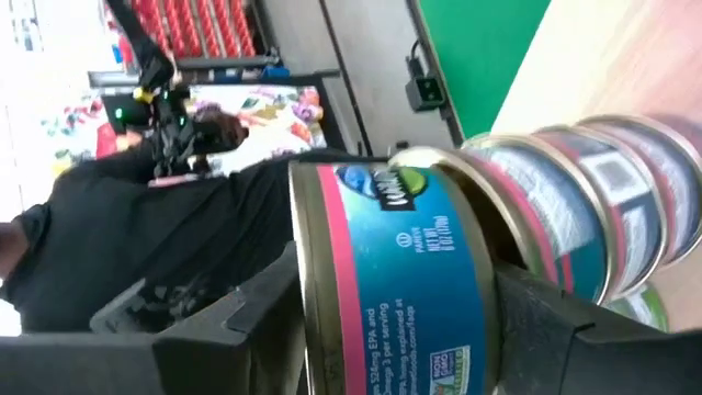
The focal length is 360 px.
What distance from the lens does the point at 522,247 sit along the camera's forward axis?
0.316 ft

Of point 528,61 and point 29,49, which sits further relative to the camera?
point 29,49

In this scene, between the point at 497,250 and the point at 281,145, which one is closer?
the point at 497,250

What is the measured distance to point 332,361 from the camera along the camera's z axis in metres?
0.076

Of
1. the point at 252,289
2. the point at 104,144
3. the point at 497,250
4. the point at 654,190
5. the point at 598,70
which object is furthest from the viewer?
the point at 104,144

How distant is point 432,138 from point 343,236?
1.766 metres

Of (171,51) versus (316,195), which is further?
(171,51)

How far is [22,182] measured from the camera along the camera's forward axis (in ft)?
6.005

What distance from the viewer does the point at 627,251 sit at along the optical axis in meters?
0.120

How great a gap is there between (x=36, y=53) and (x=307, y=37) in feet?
7.754

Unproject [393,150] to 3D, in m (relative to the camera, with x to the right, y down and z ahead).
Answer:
(0.221, -0.288, 2.101)

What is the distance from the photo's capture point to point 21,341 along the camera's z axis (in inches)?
1.36

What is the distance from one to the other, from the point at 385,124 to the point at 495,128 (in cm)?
186.6

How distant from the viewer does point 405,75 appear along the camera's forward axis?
6.060 ft

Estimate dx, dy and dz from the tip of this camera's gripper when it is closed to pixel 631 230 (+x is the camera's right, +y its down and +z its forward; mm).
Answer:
(84, -8, 12)

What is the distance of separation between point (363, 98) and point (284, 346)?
2276 mm

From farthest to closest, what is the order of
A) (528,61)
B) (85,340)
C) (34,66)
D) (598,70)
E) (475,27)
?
(34,66) > (475,27) > (528,61) > (598,70) > (85,340)

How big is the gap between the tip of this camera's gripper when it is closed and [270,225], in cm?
77.0

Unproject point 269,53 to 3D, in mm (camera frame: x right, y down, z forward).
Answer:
(-826, -1398, 3379)

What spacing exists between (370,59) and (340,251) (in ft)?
7.197

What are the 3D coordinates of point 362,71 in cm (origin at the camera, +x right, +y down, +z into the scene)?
(4.1, -79.3, 220.1)

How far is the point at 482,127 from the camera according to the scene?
0.486 m

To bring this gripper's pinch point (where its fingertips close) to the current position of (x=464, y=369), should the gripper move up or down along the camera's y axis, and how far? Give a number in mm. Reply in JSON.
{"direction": "down", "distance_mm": 21}

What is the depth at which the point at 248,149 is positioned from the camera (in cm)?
211.0

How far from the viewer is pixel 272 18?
335.9 centimetres

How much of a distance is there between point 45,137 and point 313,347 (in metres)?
2.474

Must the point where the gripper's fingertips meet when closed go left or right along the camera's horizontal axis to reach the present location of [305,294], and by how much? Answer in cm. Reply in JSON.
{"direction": "left", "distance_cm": 2.1}
